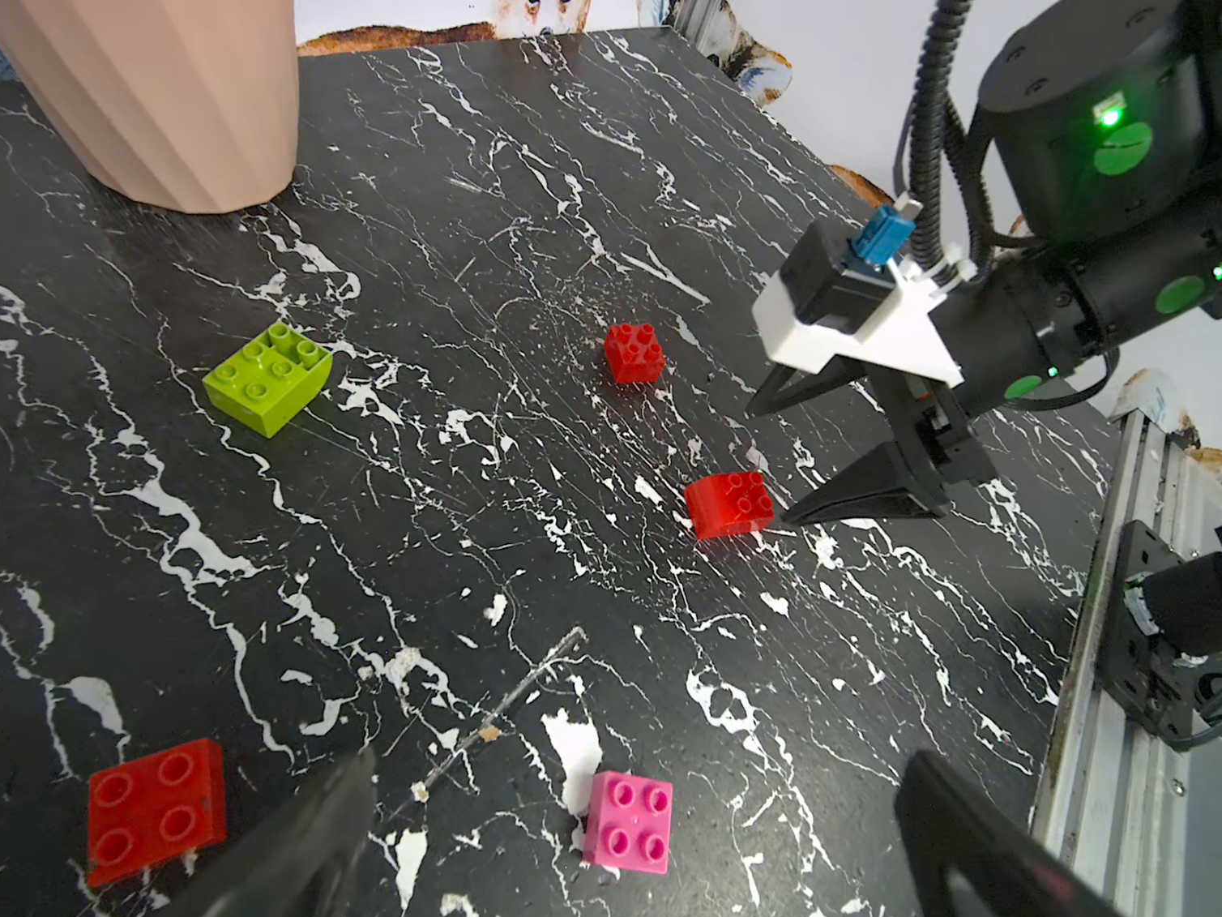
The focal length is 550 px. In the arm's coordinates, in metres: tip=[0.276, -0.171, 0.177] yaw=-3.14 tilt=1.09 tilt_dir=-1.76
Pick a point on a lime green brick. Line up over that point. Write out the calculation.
Lime green brick: pixel (268, 379)
Where the gripper would land: (500, 833)
Gap right in the image: about -0.139 m
Gap up in the image: about 0.173 m
Image right, in the arm's axes = (cos(yaw), sin(yaw)) = (cos(-3.14), sin(-3.14)) = (-1.000, -0.002)
Image up, in the arm's axes = (-sin(yaw), cos(yaw)) = (0.002, -1.000)
Move = gap right * image right + gap up * image up = -0.139 * (-1.000, -0.002) + 0.173 * (0.002, -1.000) = (0.139, -0.173) m
New position = tip + move = (0.276, -0.171) + (0.139, -0.173) = (0.415, -0.344) m
Length of the move = sqrt(0.139^2 + (-0.173)^2) = 0.222 m
Already lined up (within 0.02 m)? 0.222 >= 0.02, so no
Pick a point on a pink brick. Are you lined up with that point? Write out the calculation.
Pink brick: pixel (628, 822)
Where the gripper would land: (500, 833)
Gap right in the image: about 0.050 m
Gap up in the image: about 0.003 m
Image right, in the arm's axes = (cos(yaw), sin(yaw)) = (cos(-3.14), sin(-3.14)) = (-1.000, -0.002)
Image up, in the arm's axes = (-sin(yaw), cos(yaw)) = (0.002, -1.000)
Move = gap right * image right + gap up * image up = 0.050 * (-1.000, -0.002) + 0.003 * (0.002, -1.000) = (-0.050, -0.003) m
New position = tip + move = (0.276, -0.171) + (-0.050, -0.003) = (0.226, -0.174) m
Length of the move = sqrt((-0.050)^2 + (-0.003)^2) = 0.050 m
Lined up (within 0.02 m)? 0.050 >= 0.02, so no
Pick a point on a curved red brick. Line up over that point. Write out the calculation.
Curved red brick: pixel (731, 503)
Where the gripper would land: (500, 833)
Gap right in the image: about 0.106 m
Gap up in the image: about 0.153 m
Image right, in the arm's axes = (cos(yaw), sin(yaw)) = (cos(-3.14), sin(-3.14)) = (-1.000, -0.002)
Image up, in the arm's axes = (-sin(yaw), cos(yaw)) = (0.002, -1.000)
Move = gap right * image right + gap up * image up = 0.106 * (-1.000, -0.002) + 0.153 * (0.002, -1.000) = (-0.106, -0.153) m
New position = tip + move = (0.276, -0.171) + (-0.106, -0.153) = (0.170, -0.324) m
Length of the move = sqrt((-0.106)^2 + (-0.153)^2) = 0.186 m
Already lined up (within 0.02 m)? 0.186 >= 0.02, so no
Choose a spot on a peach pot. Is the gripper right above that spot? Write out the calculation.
Peach pot: pixel (158, 101)
Where the gripper would land: (500, 833)
Gap right in the image: about -0.209 m
Gap up in the image: about 0.269 m
Image right, in the arm's axes = (cos(yaw), sin(yaw)) = (cos(-3.14), sin(-3.14)) = (-1.000, -0.002)
Image up, in the arm's axes = (-sin(yaw), cos(yaw)) = (0.002, -1.000)
Move = gap right * image right + gap up * image up = -0.209 * (-1.000, -0.002) + 0.269 * (0.002, -1.000) = (0.210, -0.269) m
New position = tip + move = (0.276, -0.171) + (0.210, -0.269) = (0.486, -0.440) m
Length of the move = sqrt(0.210^2 + (-0.269)^2) = 0.341 m
Lined up (within 0.02 m)? 0.341 >= 0.02, so no
